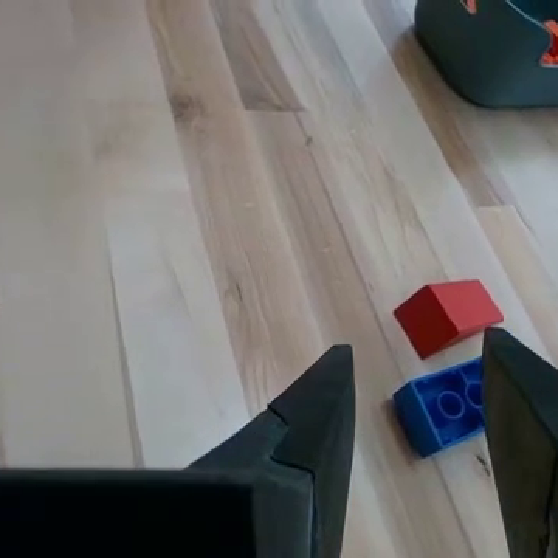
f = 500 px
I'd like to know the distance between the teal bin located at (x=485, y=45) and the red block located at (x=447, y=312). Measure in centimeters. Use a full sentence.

The vector from the teal bin located at (x=485, y=45) to the red block located at (x=447, y=312) has a length of 21.7 cm.

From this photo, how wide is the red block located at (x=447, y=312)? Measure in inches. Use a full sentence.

A grasp on the red block located at (x=447, y=312) requires a jaw opening of about 1.2 in.

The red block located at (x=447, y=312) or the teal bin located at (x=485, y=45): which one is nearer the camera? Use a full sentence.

The nearer to the camera, of the red block located at (x=447, y=312) and the teal bin located at (x=485, y=45), is the red block.

